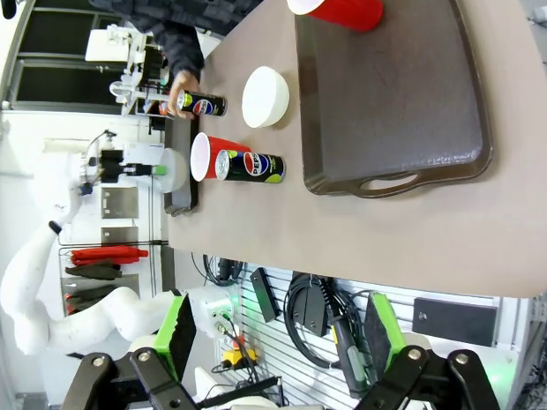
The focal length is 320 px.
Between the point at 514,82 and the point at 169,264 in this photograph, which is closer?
the point at 514,82

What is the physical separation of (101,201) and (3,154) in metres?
1.423

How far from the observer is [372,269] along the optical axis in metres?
0.413

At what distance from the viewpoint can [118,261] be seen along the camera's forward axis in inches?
144.56

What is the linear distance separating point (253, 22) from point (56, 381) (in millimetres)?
4640

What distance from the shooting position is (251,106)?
0.572 m

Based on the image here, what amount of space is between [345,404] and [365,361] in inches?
6.01

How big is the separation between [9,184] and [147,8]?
3440 mm

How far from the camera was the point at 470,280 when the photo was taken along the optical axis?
29.6 cm

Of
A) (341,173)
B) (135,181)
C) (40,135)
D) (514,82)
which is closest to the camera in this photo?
(514,82)

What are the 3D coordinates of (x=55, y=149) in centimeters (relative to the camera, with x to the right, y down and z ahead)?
(-252.5, -65.9, 307.7)

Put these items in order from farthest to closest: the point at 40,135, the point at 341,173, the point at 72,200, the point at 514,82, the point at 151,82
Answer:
the point at 40,135, the point at 151,82, the point at 72,200, the point at 341,173, the point at 514,82

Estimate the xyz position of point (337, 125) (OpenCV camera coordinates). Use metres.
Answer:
(0.095, -0.118, 0.459)

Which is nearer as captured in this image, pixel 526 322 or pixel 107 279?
pixel 526 322

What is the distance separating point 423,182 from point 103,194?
3999 mm

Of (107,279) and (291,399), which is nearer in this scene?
(291,399)

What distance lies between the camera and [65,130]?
312.5cm

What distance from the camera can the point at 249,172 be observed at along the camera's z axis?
52.6 cm

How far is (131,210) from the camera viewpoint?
150.67 inches

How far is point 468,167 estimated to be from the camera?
0.290 m

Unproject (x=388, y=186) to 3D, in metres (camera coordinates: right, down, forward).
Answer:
(0.146, -0.024, 0.388)

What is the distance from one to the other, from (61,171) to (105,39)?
2589 mm

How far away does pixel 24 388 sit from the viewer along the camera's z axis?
2.802m
